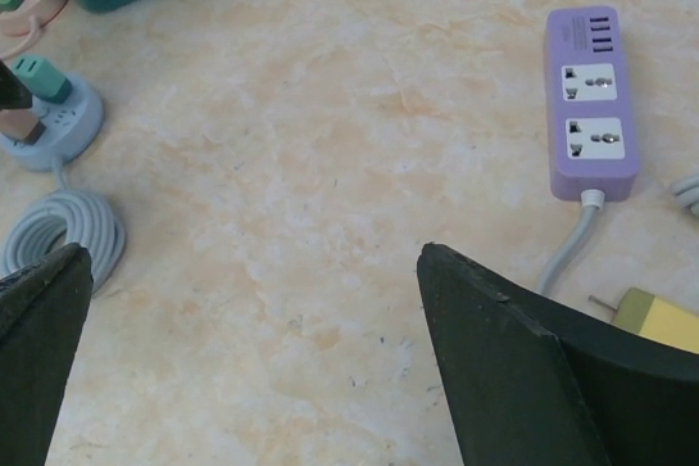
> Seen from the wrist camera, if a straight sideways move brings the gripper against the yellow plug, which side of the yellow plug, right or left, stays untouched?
right
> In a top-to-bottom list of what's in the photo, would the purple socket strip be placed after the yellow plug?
no
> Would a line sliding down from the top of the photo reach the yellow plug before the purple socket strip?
no
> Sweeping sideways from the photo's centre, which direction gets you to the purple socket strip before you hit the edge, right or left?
right
